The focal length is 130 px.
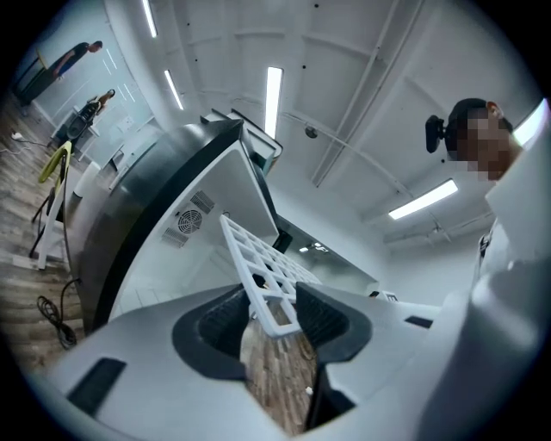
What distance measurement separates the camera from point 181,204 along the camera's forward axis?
0.319 m

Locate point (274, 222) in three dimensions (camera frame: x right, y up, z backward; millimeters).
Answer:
(-2, -9, -404)

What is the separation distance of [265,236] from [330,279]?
4.692m

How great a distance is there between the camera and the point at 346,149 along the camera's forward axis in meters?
1.967

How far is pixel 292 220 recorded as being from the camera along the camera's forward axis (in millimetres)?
3068

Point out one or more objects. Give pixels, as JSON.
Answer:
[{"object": "shelf", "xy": [257, 263]}]

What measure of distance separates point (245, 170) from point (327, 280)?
502.1cm

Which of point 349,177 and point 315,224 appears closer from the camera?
point 349,177

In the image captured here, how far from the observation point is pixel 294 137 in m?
2.555

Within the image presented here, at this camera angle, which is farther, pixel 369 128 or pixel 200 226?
pixel 369 128

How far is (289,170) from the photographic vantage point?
10.874 ft

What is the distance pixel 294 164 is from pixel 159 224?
3.498 m

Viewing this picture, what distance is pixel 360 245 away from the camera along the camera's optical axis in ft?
9.606

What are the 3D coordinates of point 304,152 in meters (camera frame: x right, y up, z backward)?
(0.672, 1.549, -2.737)

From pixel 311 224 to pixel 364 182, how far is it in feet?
4.976

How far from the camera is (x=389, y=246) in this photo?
9.377 ft

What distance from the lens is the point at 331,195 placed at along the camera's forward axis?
10.415 ft

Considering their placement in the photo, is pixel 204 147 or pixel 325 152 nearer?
pixel 204 147
